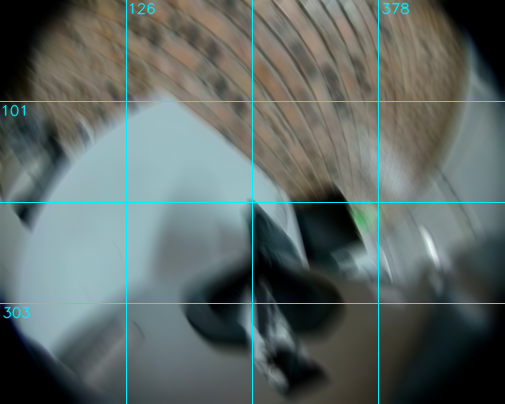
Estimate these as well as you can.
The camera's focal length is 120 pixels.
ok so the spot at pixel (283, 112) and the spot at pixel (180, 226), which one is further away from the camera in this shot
spot at pixel (283, 112)
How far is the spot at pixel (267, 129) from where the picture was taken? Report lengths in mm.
394
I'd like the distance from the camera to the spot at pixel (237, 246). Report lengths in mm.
263
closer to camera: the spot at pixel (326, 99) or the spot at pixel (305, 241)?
spot at pixel (326, 99)
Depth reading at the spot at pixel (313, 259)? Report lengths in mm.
608
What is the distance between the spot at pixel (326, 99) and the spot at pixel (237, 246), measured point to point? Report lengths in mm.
530
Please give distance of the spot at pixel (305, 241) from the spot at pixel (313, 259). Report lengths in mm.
120
